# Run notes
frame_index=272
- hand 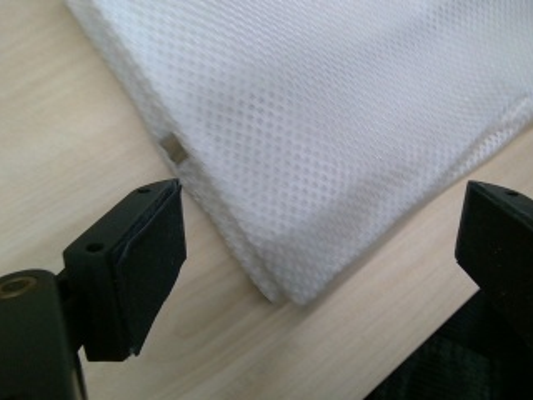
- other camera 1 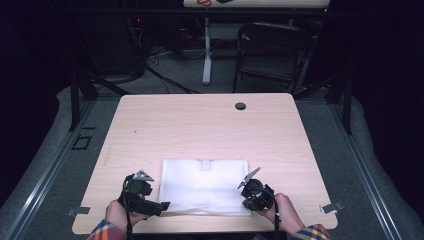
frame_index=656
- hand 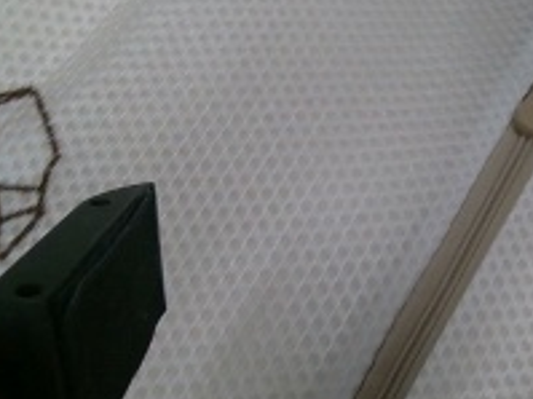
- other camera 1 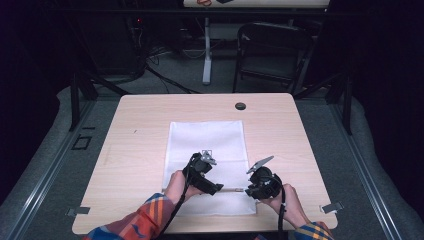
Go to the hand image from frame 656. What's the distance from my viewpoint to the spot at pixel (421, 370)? approx. 140mm
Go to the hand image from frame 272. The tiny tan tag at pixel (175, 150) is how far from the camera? approx. 168mm
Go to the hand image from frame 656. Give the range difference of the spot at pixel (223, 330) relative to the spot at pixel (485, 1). approx. -33mm
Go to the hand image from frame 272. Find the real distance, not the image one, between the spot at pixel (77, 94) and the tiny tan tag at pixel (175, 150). approx. 50mm
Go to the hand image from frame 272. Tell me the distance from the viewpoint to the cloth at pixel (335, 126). approx. 178mm
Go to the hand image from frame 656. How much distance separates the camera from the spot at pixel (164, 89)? approx. 164mm
